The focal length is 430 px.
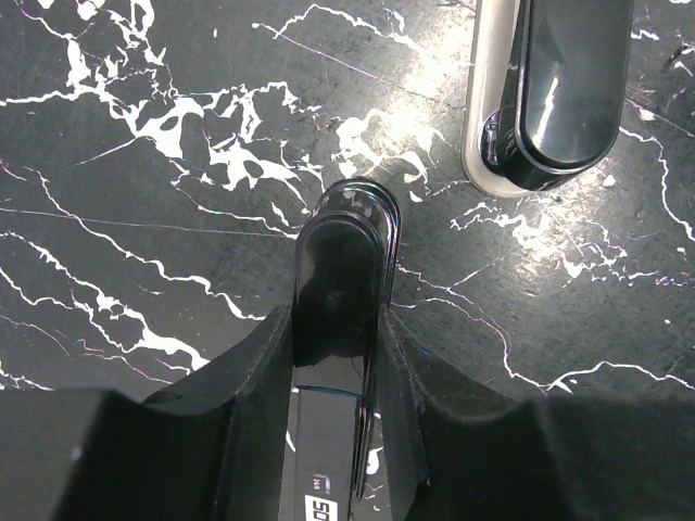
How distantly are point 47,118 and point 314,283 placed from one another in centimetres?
16.1

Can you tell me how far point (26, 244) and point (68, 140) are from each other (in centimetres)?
5.9

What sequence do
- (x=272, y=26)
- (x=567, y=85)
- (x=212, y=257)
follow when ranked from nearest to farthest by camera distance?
(x=567, y=85)
(x=272, y=26)
(x=212, y=257)

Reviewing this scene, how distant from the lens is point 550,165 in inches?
4.48

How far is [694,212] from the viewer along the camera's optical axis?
16.4 centimetres

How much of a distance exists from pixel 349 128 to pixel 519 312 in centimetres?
10.6

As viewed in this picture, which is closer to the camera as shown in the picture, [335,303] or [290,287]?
[335,303]

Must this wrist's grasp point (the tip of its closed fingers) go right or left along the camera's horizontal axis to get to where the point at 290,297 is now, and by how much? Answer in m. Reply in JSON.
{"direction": "left", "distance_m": 0.021}

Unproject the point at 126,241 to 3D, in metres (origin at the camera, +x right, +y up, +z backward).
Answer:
(-0.102, 0.011, -0.202)

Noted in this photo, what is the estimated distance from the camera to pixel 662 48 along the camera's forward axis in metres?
0.155

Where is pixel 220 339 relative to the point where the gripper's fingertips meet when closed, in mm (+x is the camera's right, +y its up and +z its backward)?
(-55, -18, -56)

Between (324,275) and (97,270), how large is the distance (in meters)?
0.137

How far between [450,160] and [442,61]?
0.038m

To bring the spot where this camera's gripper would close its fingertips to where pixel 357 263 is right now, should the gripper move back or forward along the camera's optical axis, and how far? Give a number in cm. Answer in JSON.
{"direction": "back", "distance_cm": 1.9}

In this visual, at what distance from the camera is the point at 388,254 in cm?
14.0

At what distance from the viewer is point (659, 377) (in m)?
0.179

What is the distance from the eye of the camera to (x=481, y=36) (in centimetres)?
16.2

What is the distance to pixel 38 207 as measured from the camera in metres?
0.206

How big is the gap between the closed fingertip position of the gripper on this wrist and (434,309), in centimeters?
5.8

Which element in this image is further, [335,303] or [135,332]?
[135,332]

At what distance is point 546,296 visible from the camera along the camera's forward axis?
7.04 inches

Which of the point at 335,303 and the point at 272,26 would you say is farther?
the point at 272,26

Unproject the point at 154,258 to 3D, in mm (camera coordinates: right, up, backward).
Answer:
(-88, 2, -202)

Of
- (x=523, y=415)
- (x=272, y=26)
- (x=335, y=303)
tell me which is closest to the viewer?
(x=523, y=415)

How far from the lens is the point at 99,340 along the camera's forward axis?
216 mm

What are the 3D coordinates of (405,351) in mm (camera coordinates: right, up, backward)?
(15, -20, -100)

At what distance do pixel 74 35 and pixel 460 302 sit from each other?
8.15 inches
